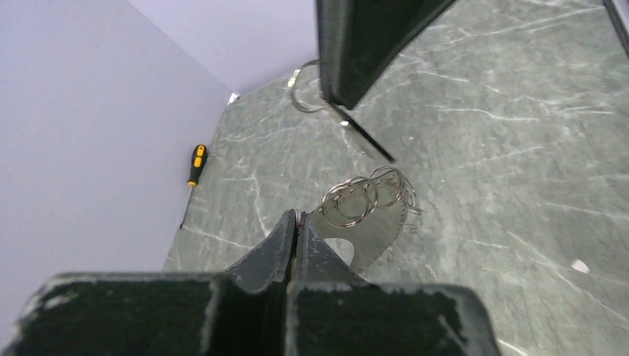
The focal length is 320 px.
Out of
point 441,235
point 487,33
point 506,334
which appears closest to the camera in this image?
point 506,334

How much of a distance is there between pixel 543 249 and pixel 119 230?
623mm

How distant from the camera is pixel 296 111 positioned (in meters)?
0.602

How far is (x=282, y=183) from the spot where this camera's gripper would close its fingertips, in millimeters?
372

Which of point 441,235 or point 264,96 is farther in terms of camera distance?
point 264,96

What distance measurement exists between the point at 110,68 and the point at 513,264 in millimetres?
712

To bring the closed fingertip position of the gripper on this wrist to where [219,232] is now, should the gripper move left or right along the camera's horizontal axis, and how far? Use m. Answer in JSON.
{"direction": "left", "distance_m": 0.160}

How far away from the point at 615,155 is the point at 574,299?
5.06 inches

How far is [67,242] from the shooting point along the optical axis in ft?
1.660

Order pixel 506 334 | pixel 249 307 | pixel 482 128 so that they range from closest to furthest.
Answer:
pixel 249 307, pixel 506 334, pixel 482 128

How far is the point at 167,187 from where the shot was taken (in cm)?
65.8

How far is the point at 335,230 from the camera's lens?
6.41 inches

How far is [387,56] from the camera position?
4.50 inches

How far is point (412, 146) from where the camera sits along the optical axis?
400 mm

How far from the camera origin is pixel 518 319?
10.00 inches

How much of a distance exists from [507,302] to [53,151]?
2.136 feet

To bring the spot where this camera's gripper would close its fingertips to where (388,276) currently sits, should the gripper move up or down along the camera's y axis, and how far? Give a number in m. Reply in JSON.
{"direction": "down", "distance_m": 0.084}

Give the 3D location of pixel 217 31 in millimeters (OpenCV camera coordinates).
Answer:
(-207, -321, 687)

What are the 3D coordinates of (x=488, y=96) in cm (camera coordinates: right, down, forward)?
(20.3, -9.8, 37.0)

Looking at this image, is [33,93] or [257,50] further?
[257,50]

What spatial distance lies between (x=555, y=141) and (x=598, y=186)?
2.25 inches

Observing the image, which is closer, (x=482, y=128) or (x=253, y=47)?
(x=482, y=128)

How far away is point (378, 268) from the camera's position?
348 mm

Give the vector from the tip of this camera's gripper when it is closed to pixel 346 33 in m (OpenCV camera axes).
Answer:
(0.016, -0.064, -0.048)

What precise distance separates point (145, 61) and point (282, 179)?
416mm

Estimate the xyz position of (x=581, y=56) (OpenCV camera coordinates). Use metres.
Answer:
(0.276, -0.127, 0.327)

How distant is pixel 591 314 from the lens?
0.758ft
